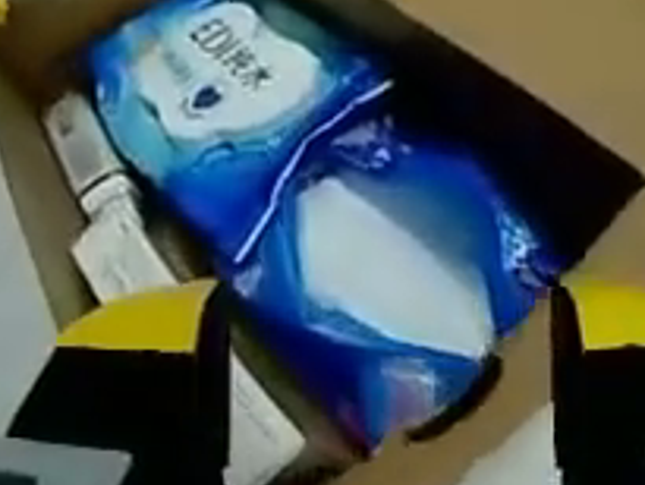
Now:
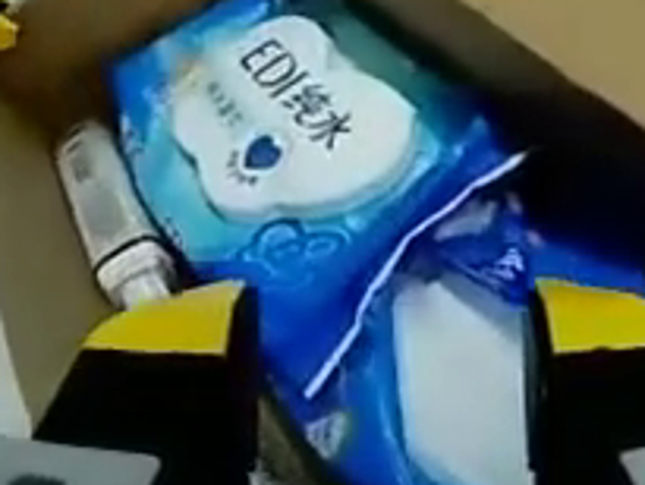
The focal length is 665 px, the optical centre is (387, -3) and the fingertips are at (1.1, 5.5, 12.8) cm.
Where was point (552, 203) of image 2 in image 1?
[414, 117]
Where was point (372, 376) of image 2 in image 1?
[281, 237]
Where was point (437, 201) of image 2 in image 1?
[328, 117]
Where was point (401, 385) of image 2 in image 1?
[301, 243]
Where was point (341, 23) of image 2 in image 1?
[268, 5]
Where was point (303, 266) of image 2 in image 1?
[235, 173]
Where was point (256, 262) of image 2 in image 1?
[201, 174]
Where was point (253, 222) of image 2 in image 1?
[199, 145]
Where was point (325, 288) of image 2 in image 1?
[249, 186]
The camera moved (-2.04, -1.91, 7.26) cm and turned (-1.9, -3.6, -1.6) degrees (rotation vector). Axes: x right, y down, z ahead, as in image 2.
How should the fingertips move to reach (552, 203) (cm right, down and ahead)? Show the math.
Same point in image 1: (414, 117)
Lens distortion: too large to triangulate
Depth by eye ≈ 17.4 cm
Right of the camera ≈ 4.6 cm
Down from the camera ≈ 5.7 cm
Offset = (right, down, depth) - fingertips = (4.6, 5.7, 17.4) - (1.1, 5.5, 12.8) = (3.5, 0.2, 4.6) cm
If I closed now, would that point be between the fingertips? no
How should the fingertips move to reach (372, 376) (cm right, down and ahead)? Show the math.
Same point in image 1: (281, 237)
Lens distortion: too large to triangulate
Depth by eye ≈ 14.3 cm
Right of the camera ≈ -0.3 cm
Down from the camera ≈ 9.2 cm
Offset = (right, down, depth) - fingertips = (-0.3, 9.2, 14.3) - (1.1, 5.5, 12.8) = (-1.4, 3.7, 1.5) cm
If I closed now, would that point be between the fingertips? no
